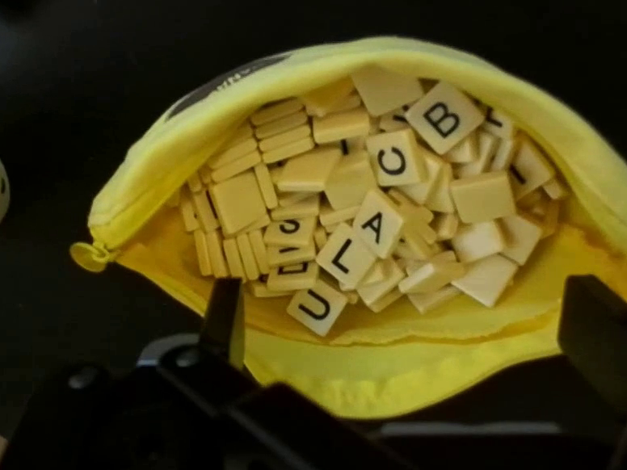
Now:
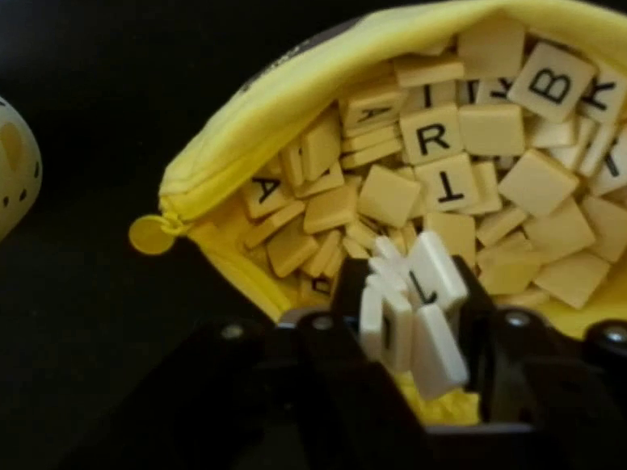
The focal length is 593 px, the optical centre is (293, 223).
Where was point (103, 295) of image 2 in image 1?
[78, 289]
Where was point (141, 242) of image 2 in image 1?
[83, 262]
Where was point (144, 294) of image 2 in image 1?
[113, 288]
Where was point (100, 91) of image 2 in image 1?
[52, 113]
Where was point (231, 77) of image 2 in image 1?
[168, 97]
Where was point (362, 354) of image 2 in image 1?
on the gripper
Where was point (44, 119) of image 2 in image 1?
[5, 139]
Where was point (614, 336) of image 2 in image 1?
on the gripper
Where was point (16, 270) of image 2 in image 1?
[0, 270]
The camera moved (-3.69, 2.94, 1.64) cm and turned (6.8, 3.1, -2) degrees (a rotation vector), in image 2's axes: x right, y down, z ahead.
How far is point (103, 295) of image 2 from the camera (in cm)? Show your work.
In image 1: (78, 289)
Lens distortion: small
Corrected for the turn = (78, 289) rotated by (-6.8, -3.1, 2) degrees = (33, 355)
Parallax in x = 33 - 103 = -70 px
Pixels from centre = 33 - 293 = -260 px
Depth = (focal length × move right - pixels from centre × move ahead) / parallax = (593 × (-3.69) - (-260) × 1.64) / (-70) = (-2188.17 - (-426.4)) / (-70) = -1761.77 / (-70) = 25.2 cm
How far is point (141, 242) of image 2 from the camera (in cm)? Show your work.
In image 1: (83, 262)
Lens distortion: small
Corrected for the turn = (83, 262) rotated by (-6.8, -3.1, 2) degrees = (40, 327)
Parallax in x = 40 - 141 = -101 px
Pixels from centre = 40 - 293 = -253 px
Depth = (focal length × move right - pixels from centre × move ahead) / parallax = (593 × (-3.69) - (-253) × 1.64) / (-101) = (-2188.17 - (-414.92)) / (-101) = -1773.25 / (-101) = 17.6 cm
